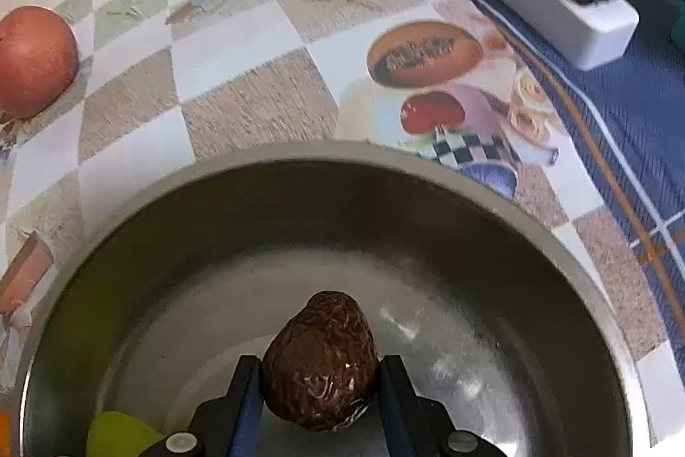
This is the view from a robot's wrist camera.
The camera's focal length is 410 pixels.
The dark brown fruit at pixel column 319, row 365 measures 3.8 centimetres across.
